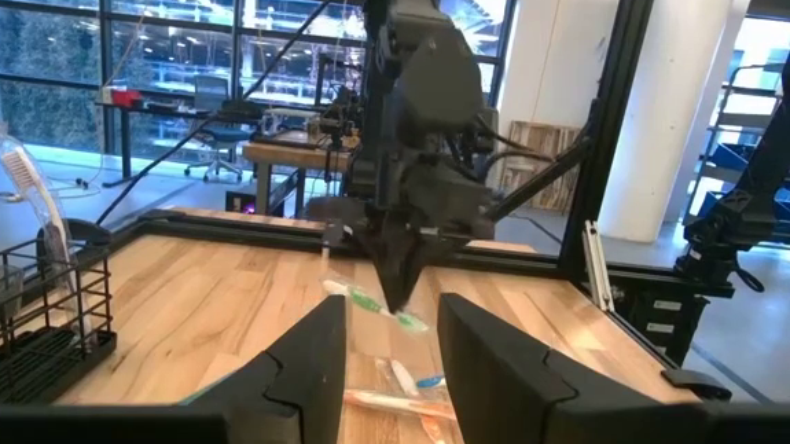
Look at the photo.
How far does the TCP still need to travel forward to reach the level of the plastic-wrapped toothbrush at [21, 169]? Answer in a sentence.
Counting only the direction the gripper points, the plastic-wrapped toothbrush at [21, 169] is ahead of the jaw tips by 9.2 in.
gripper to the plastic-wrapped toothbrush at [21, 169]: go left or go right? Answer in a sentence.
The side of the gripper that the plastic-wrapped toothbrush at [21, 169] is on is the left.
